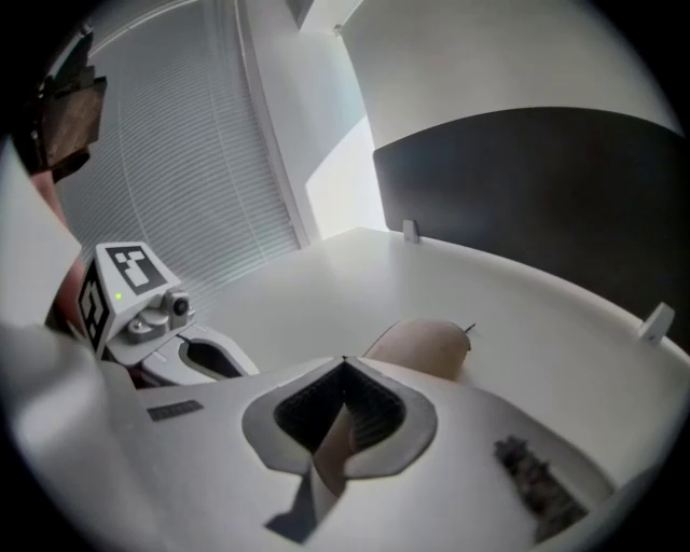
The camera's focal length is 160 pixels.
The surface at [317, 163] appears at a camera distance of 0.581 metres.
The estimated depth of the surface at [463, 214] from the camera is 0.262 metres.
Seen from the camera, the surface at [209, 223] lies at a depth of 0.494 metres.
Out of the surface at [414, 167] and the surface at [217, 261], the one further from the camera is the surface at [217, 261].
The surface at [481, 316] lies at roughly 0.174 metres from the camera.
The surface at [414, 167] and the surface at [209, 223] are 0.688 metres apart.
Looking through the camera, the surface at [204, 259] is about 0.521 metres away.
